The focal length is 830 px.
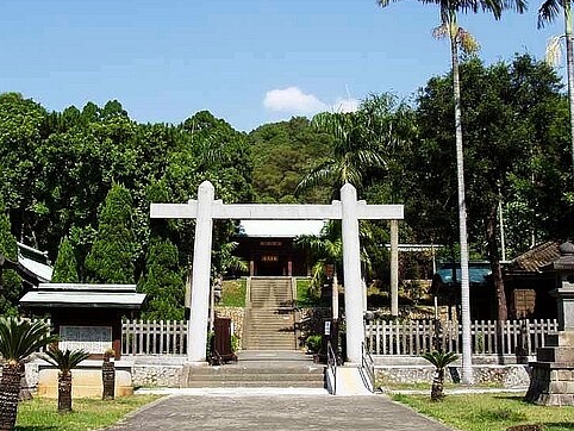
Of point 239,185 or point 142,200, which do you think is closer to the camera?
point 142,200

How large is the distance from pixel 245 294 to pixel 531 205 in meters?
22.3

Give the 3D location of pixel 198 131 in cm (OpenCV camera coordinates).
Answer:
(-648, -613, 6059)

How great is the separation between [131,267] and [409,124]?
12847 mm

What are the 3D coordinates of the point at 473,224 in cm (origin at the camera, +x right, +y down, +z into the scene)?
(740, 35, 3316)

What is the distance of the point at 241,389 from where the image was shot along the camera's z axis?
21.2 metres

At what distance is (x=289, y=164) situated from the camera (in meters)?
66.5

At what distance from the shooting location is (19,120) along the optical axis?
35.3 m

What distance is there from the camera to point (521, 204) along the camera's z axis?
34.5m

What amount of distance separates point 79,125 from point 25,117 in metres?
2.26

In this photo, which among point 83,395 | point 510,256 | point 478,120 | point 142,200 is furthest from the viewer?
point 510,256

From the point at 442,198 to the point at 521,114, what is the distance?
4159 mm

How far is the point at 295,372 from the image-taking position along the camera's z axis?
2282 centimetres

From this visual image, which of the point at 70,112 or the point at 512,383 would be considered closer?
the point at 512,383

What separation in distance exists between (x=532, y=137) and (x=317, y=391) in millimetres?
14145

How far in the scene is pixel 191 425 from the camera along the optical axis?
522 inches

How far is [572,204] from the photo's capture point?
27053 millimetres

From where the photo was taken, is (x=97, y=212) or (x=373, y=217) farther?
(x=97, y=212)

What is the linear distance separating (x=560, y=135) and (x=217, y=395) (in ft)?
52.5

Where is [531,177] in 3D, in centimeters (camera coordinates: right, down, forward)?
(919, -141, 3135)

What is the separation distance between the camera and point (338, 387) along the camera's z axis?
20839 mm

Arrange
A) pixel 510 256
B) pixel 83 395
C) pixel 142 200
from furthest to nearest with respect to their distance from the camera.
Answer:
pixel 510 256 > pixel 142 200 > pixel 83 395

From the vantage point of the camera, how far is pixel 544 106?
30.7 metres
